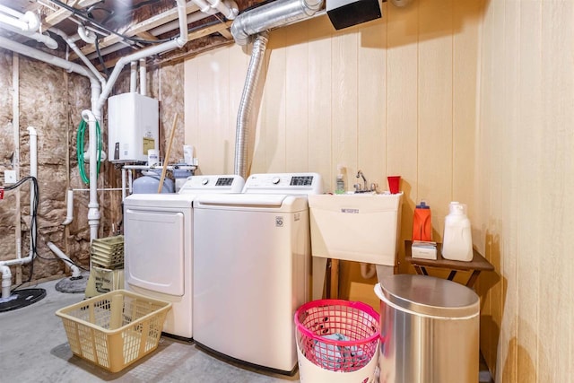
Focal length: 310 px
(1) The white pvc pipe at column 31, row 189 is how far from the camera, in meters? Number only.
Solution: 2.676
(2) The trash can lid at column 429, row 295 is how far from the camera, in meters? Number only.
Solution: 1.230
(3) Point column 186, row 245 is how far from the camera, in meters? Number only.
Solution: 1.743
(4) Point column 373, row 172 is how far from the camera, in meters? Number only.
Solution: 1.960
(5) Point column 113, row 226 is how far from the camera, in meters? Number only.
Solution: 3.112
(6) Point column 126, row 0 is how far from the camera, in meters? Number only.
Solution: 2.303
